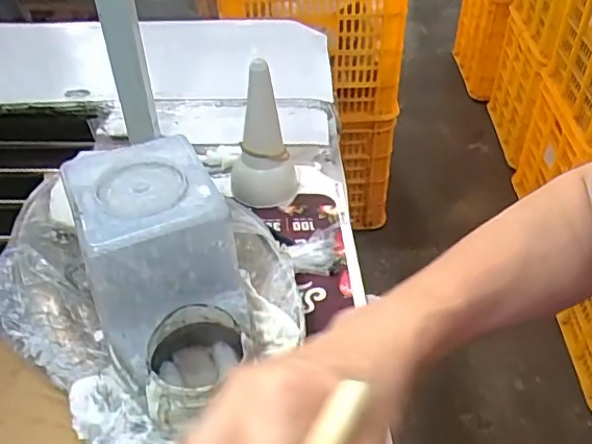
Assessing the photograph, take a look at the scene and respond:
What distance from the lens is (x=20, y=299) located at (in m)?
0.470

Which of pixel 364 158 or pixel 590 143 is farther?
pixel 364 158

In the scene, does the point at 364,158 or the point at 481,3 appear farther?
the point at 481,3

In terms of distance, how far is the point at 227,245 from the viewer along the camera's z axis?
40.4 cm

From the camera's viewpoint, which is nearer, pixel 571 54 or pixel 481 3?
pixel 571 54

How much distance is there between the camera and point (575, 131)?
137.8 cm

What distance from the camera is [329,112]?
77.1 cm

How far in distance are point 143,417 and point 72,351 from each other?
0.317 ft

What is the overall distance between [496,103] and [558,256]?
6.436 feet

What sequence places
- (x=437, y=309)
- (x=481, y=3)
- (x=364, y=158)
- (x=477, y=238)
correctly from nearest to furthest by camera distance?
(x=437, y=309) → (x=477, y=238) → (x=364, y=158) → (x=481, y=3)

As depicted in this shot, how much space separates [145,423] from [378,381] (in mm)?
219

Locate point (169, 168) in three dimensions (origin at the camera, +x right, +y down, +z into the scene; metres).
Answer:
(-0.092, -0.039, 0.425)

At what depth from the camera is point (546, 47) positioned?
5.255 ft

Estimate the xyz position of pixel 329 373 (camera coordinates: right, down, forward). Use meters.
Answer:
(0.013, 0.059, 0.229)

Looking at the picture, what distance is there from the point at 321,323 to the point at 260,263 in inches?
2.97

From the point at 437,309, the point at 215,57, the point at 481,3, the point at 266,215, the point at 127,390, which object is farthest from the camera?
the point at 481,3

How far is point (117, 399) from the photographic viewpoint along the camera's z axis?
1.348ft

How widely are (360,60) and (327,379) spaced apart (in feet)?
3.892

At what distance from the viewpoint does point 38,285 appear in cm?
48.2

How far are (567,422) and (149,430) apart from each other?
45.01 inches

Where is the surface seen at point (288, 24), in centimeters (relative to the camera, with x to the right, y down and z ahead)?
(-1.2, -31.1, 92.4)

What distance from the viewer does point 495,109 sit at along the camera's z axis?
217.3 cm

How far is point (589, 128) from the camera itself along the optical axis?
1343mm
